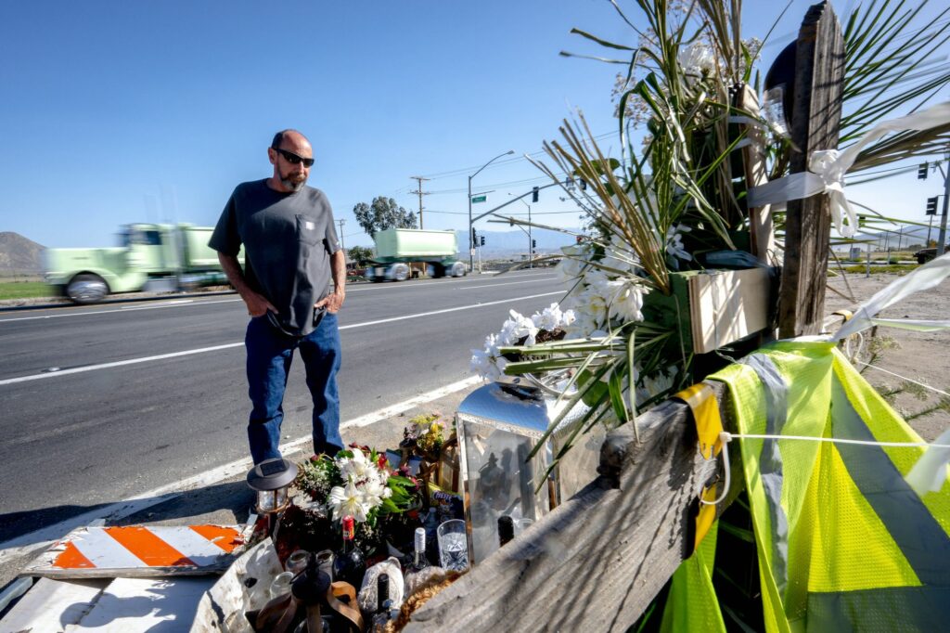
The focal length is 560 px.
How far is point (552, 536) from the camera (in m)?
0.927
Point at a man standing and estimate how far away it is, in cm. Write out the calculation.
Position in the image: (285, 291)
Edge pixels: (276, 135), (279, 454)
Size in the image = √((279 - 276)² + (454 - 135)²) = 319 px
True size ≈ 159.5 cm
Distance = focal length · true size / size in the image = 560 · 159.5 / 319 = 280.0 cm
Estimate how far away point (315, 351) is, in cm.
297.2
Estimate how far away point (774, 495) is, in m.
1.179
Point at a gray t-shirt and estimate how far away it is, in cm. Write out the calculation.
Position in the image: (282, 246)
Edge pixels: (251, 182), (313, 329)
Size in the image = √((313 - 251)² + (329 - 182)²) = 160 px
True size ≈ 80.0 cm
Distance = focal length · true size / size in the image = 560 · 80.0 / 160 = 280.0 cm
